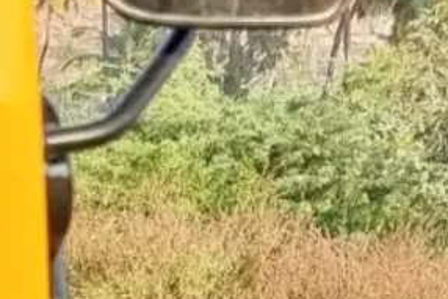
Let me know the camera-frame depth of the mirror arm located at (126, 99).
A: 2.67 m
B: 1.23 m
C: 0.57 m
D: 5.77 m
B
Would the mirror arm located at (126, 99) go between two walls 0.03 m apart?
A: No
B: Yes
B
